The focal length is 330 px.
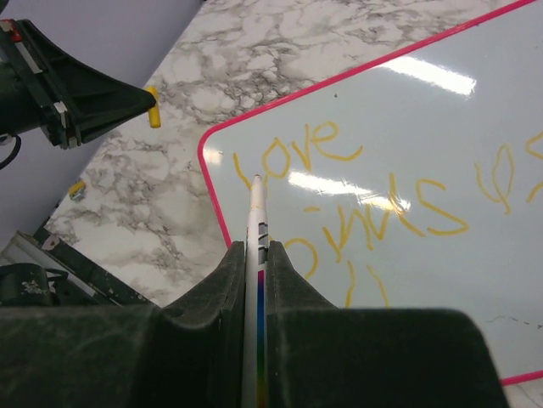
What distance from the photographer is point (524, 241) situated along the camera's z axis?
0.273m

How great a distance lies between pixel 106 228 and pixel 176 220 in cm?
14.7

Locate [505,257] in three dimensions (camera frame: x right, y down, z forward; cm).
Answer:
(19.4, 4.3, 27.6)

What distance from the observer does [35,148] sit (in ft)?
2.084

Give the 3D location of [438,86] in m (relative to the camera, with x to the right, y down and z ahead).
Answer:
(0.142, -0.103, 0.285)

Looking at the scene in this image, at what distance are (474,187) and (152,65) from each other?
755 millimetres

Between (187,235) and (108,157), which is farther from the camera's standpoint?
(108,157)

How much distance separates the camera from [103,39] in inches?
26.82

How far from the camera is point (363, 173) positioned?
0.298 meters

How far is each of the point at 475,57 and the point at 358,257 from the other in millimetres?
197

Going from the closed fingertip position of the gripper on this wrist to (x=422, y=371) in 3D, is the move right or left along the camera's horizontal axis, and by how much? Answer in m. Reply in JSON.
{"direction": "right", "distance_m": 0.020}

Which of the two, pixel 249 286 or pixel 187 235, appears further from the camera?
pixel 187 235

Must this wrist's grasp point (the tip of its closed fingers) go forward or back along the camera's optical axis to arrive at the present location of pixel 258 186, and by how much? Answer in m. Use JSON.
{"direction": "forward", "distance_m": 0.023}

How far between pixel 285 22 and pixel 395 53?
0.432 meters

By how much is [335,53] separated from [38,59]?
43.9cm

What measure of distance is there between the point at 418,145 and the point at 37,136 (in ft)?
2.224

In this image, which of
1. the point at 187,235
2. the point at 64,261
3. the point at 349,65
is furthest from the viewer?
the point at 64,261

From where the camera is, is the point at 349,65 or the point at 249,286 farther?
the point at 349,65

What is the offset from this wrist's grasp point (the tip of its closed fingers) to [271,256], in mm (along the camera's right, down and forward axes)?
(5, -1, -26)

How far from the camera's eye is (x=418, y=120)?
11.35 inches

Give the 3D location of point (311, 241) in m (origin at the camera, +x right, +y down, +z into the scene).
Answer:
(0.035, 0.033, 0.307)

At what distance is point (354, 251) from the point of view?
0.299 metres

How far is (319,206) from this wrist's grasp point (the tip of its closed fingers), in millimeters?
165

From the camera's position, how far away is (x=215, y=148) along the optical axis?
32.4 centimetres

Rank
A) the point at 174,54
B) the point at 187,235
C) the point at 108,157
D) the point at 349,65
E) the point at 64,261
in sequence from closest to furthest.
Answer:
the point at 187,235 → the point at 349,65 → the point at 64,261 → the point at 108,157 → the point at 174,54

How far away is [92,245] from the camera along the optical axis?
0.573 m

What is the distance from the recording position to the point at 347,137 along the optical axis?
0.985ft
